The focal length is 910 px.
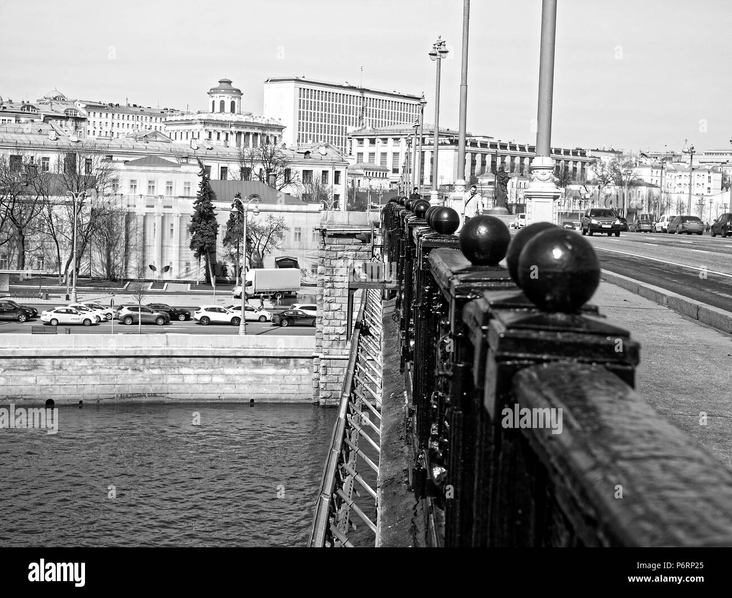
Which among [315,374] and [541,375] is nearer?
[541,375]

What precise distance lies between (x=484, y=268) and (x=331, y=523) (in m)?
2.98

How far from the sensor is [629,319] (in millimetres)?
10062

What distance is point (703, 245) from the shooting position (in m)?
27.5

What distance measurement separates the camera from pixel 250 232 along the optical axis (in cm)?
6406

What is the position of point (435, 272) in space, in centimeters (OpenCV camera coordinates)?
(33, -13, 429)

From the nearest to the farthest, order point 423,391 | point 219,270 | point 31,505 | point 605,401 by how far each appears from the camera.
point 605,401
point 423,391
point 31,505
point 219,270

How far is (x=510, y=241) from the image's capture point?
8.87ft

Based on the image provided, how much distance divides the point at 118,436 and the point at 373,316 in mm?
18564

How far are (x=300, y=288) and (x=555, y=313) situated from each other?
58.4 meters

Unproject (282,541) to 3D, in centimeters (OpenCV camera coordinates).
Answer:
(-202, 592, 2223)

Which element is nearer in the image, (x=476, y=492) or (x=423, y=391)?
(x=476, y=492)

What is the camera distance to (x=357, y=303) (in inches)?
1421

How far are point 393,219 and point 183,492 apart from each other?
13.2 metres

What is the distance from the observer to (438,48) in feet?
103

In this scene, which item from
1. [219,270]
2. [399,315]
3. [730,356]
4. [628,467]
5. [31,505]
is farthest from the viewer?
[219,270]

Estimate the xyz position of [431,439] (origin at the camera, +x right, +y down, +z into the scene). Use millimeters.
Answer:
(329, 712, 4621)

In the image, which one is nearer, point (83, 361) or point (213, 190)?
point (83, 361)

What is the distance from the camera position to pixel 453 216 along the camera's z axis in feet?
18.9

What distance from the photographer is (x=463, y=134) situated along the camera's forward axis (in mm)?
24594

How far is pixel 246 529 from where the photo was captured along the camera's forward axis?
23062mm

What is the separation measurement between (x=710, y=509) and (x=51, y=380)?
36.5 metres

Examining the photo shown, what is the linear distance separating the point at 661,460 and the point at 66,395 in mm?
36559
